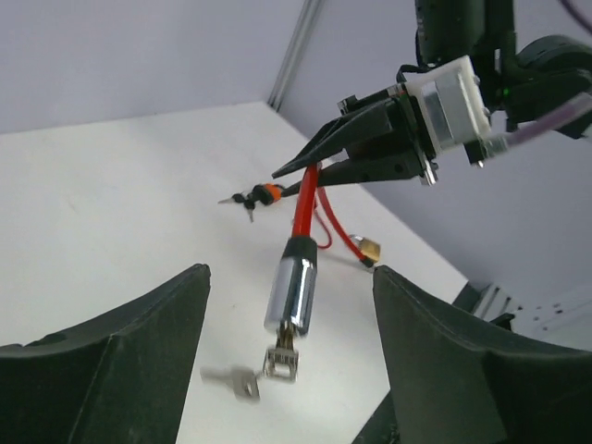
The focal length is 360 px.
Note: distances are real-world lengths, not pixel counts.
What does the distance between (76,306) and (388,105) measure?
428mm

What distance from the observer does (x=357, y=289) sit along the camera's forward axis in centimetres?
64.0

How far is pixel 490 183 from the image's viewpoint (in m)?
0.748

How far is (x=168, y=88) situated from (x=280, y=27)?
310 millimetres

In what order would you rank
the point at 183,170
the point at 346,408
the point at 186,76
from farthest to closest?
the point at 186,76
the point at 183,170
the point at 346,408

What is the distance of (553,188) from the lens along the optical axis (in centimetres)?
68.0

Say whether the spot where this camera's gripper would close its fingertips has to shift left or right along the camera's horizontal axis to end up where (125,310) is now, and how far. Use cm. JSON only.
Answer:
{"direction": "left", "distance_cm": 4.2}

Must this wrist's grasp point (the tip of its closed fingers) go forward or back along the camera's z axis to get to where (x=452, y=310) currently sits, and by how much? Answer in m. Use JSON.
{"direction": "back", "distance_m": 0.053}

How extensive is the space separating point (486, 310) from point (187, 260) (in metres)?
0.598

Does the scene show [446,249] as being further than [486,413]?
Yes

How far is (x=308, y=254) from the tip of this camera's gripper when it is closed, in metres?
0.062

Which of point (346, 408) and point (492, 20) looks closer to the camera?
point (492, 20)

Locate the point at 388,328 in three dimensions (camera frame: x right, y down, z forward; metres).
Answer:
(0.030, 0.034, 0.120)

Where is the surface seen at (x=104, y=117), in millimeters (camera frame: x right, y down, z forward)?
(-376, -213, 689)

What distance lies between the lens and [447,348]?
7.4cm

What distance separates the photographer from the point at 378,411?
1.639 feet

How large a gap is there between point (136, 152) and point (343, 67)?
0.520 metres

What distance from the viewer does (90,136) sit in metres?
0.649

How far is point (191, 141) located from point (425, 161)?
594mm

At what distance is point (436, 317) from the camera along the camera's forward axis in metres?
0.090

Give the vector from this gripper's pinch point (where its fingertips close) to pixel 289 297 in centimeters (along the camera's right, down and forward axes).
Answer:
(-0.1, 1.9, 4.3)

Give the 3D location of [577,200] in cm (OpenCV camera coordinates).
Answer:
(52.1, -5.1, 66.2)

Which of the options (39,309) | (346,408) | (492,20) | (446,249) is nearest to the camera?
(492,20)

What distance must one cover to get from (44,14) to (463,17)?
0.562 m

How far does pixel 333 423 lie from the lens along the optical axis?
0.462 meters

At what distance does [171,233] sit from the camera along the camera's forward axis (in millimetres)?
571

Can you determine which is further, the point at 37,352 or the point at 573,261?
the point at 573,261
